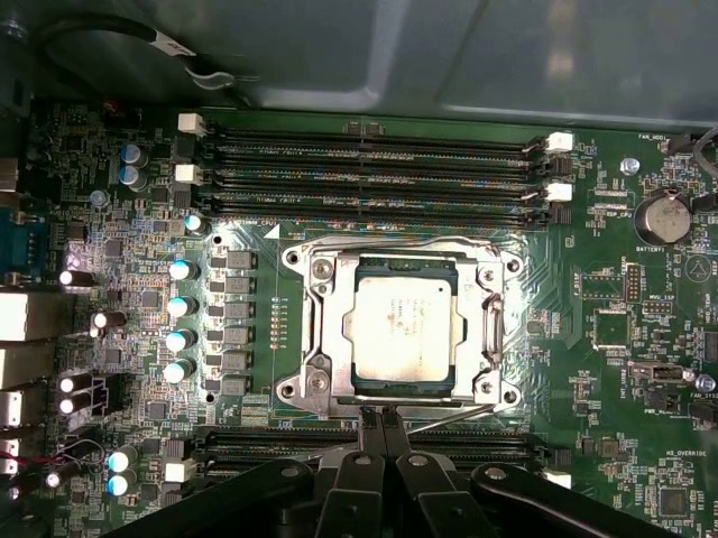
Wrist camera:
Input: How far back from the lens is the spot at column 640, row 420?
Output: In camera coordinates, the spot at column 640, row 420 has a depth of 19.5 centimeters.
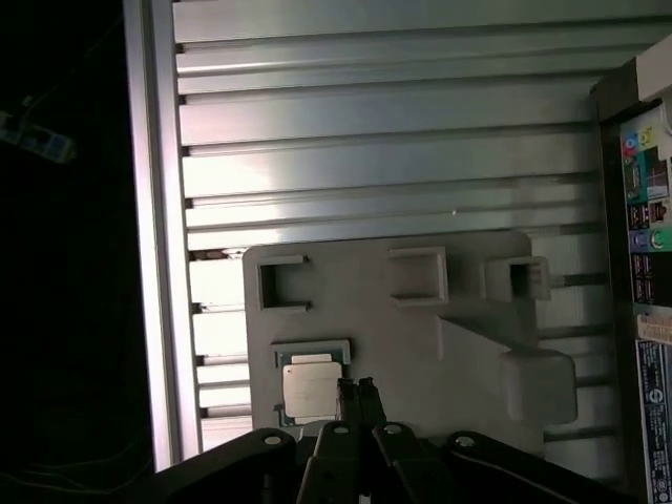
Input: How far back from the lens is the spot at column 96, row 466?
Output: In camera coordinates, the spot at column 96, row 466 has a depth of 112.9 centimeters.
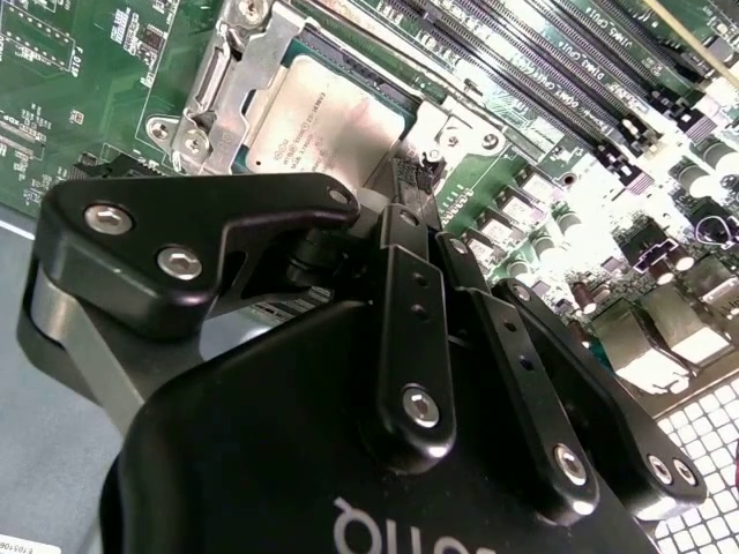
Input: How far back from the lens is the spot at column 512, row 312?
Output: In camera coordinates, the spot at column 512, row 312 has a depth of 10.9 centimeters.
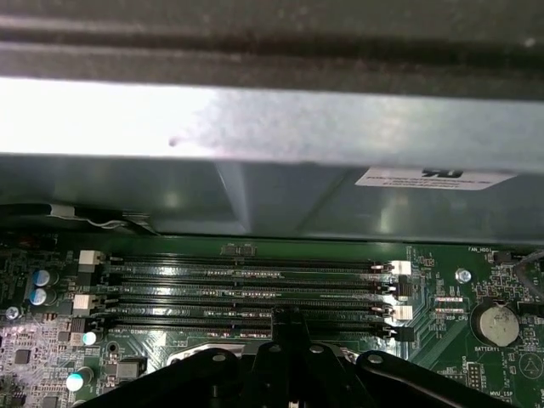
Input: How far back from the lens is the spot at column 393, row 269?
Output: In camera coordinates, the spot at column 393, row 269 has a depth of 16.3 centimeters.
